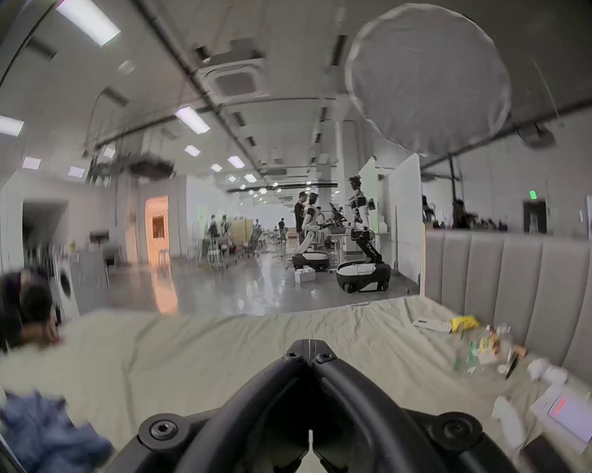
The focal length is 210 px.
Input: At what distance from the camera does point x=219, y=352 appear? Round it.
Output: ~0.6 metres
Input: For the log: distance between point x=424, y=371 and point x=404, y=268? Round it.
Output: ~2.8 metres
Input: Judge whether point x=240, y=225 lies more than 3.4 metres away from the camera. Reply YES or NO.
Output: YES
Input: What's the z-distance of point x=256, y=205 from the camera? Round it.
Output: ~7.4 metres
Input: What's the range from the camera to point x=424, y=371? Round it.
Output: ~0.4 metres
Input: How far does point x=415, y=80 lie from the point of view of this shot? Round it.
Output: ~0.7 metres
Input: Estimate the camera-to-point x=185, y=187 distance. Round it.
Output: ~6.5 metres
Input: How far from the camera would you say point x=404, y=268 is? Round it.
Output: ~2.9 metres
